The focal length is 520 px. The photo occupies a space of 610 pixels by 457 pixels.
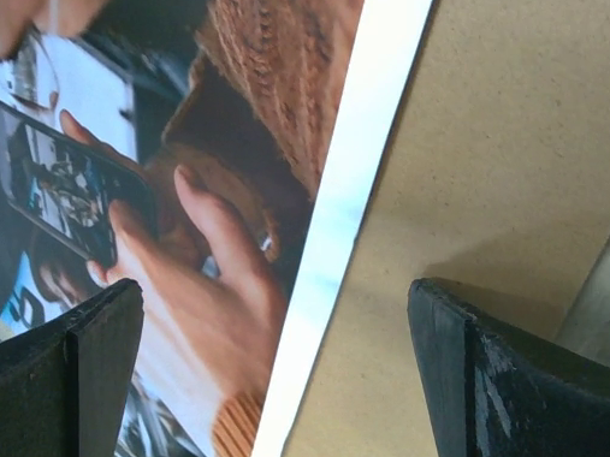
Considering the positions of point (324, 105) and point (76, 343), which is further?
point (324, 105)

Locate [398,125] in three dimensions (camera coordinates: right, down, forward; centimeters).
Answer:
(2.4, -2.7, 13.7)

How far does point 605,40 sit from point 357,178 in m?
0.068

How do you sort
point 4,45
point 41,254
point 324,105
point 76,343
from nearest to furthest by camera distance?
point 76,343, point 324,105, point 4,45, point 41,254

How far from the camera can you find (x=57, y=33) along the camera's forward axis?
8.22 inches

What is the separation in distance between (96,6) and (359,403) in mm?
175

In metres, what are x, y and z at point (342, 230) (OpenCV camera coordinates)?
(0.011, 0.001, 0.163)

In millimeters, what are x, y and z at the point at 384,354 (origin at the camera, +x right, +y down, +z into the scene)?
(26, 42, 175)

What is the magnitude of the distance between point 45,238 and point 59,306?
0.184ft

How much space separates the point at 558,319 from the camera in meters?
0.134

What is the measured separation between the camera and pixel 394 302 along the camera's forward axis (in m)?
0.163

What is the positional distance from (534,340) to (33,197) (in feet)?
0.912

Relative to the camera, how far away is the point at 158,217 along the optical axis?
0.220m

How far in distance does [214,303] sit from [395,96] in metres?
0.126

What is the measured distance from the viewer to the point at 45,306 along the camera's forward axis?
35.3 cm

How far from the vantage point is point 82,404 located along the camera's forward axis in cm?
10.2

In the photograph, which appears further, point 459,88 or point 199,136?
point 199,136

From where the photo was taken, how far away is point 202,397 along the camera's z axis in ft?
0.877

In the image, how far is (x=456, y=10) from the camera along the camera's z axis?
4.62 inches

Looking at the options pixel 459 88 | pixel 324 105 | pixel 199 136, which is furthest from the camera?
pixel 199 136

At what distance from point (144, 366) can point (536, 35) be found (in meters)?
0.260

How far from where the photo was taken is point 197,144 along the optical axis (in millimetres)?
186

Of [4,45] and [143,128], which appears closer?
[143,128]
